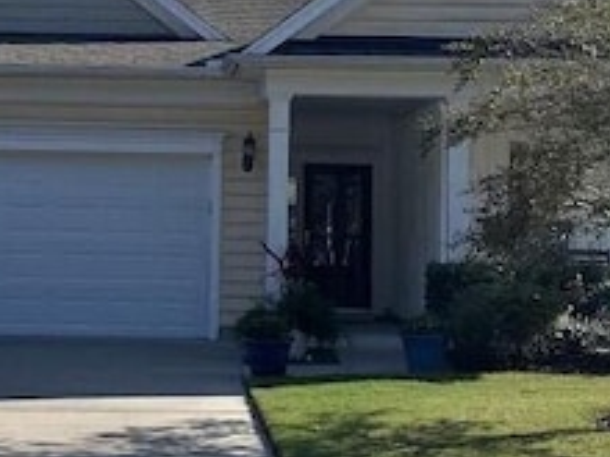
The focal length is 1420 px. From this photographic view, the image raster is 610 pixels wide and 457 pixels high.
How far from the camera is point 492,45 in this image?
11782 millimetres

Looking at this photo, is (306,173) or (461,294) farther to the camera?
(306,173)

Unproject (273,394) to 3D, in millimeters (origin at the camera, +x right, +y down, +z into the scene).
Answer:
(-280, 1452, 12353)

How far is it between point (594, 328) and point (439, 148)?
2.92 m

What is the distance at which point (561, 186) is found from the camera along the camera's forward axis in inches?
439

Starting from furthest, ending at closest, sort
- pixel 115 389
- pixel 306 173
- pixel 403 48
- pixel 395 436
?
pixel 306 173 → pixel 403 48 → pixel 115 389 → pixel 395 436

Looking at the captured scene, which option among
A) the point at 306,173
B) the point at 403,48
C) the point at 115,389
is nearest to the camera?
the point at 115,389

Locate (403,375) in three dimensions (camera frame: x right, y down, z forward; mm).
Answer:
(957, 1441, 13969)

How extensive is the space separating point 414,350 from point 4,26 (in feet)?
24.0

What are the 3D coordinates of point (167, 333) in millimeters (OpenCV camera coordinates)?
(-1675, 1284, 17200)

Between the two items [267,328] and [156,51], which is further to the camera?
[156,51]

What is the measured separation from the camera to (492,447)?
10167 mm

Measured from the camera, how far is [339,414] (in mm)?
11437

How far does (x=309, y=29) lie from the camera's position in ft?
53.1

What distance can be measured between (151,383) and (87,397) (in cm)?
96

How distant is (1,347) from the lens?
15.9 m

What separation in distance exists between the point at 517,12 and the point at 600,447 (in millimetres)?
7879

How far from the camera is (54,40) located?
17.9 meters

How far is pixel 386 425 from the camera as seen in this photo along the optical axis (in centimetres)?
1098

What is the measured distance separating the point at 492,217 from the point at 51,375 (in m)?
4.56

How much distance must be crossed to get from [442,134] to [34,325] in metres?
6.70

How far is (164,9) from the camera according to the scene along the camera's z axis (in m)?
18.1

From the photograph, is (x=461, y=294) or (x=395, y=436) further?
(x=461, y=294)
